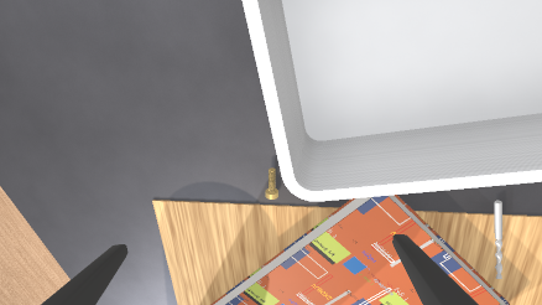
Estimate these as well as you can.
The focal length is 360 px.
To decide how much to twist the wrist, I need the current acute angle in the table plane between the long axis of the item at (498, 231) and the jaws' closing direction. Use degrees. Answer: 78
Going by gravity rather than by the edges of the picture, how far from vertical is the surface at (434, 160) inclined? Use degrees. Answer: 0
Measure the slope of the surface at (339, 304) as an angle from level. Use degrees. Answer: 0
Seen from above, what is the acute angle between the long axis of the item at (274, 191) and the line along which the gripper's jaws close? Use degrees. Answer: 87
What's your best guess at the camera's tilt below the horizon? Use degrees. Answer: 63
